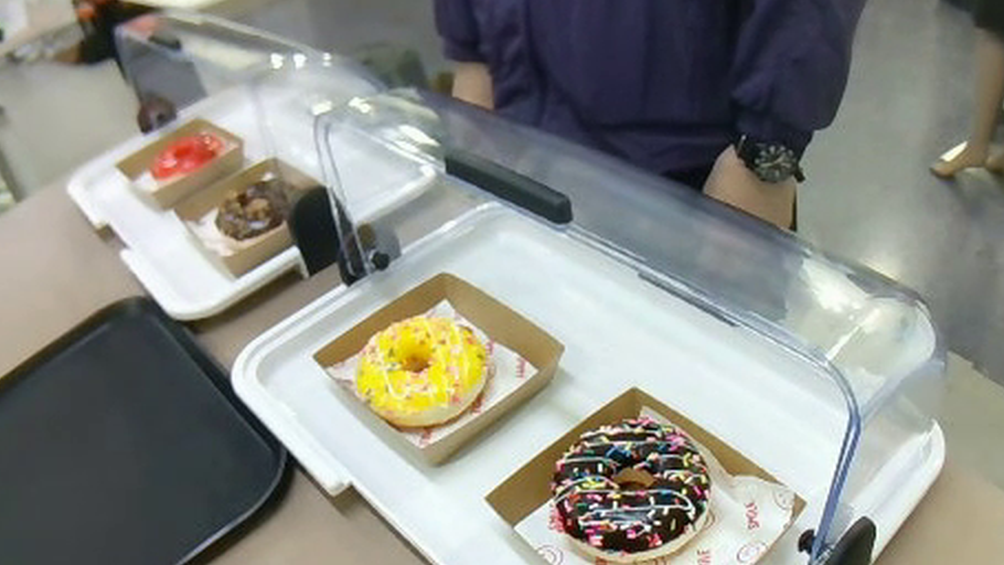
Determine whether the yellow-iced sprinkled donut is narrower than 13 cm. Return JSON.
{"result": true}
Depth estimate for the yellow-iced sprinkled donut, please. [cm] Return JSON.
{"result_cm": 56.7}
